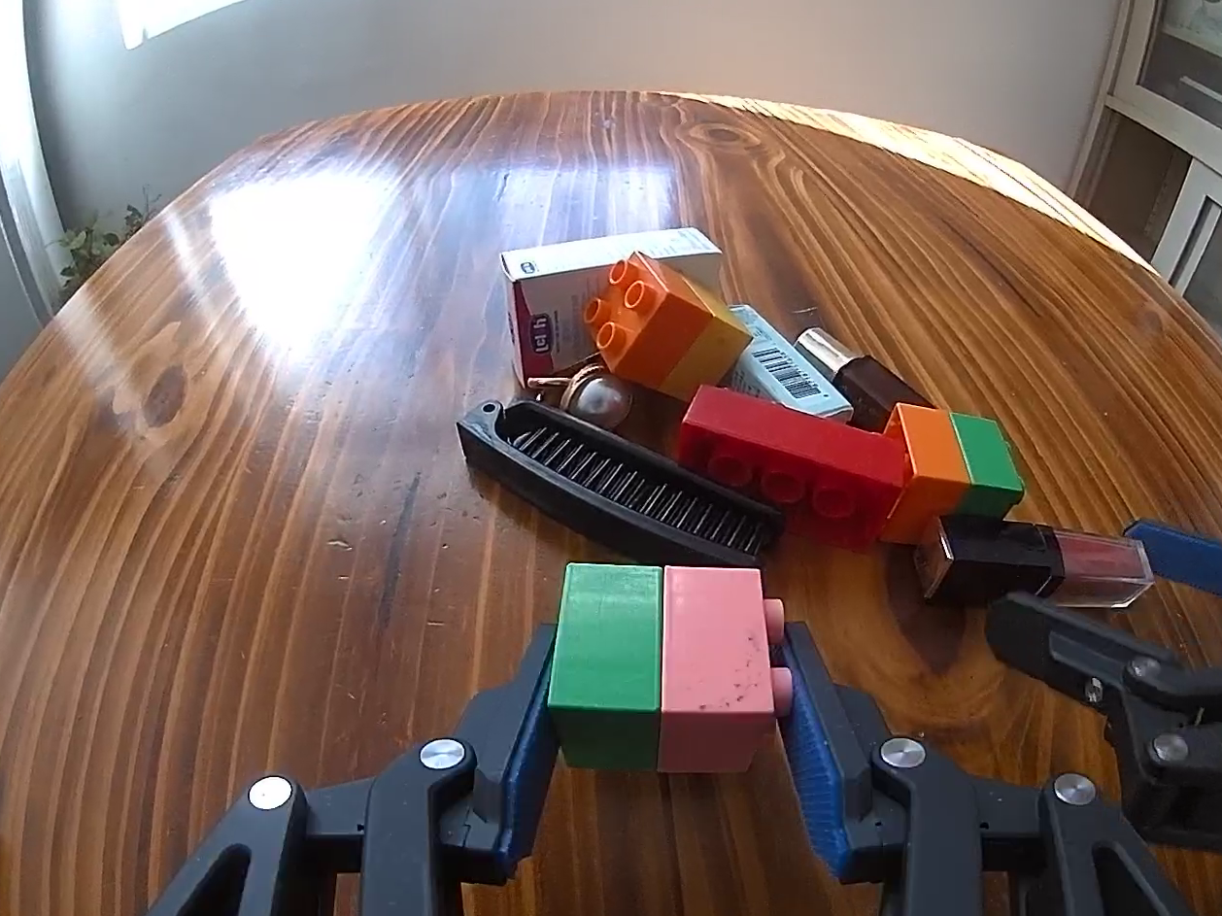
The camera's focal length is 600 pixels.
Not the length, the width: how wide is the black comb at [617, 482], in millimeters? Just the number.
30
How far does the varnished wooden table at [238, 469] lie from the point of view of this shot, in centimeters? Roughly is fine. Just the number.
18
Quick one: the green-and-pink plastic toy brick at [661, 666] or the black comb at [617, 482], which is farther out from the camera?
black comb
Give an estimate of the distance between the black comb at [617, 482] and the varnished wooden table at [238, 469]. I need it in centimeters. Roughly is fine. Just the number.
14
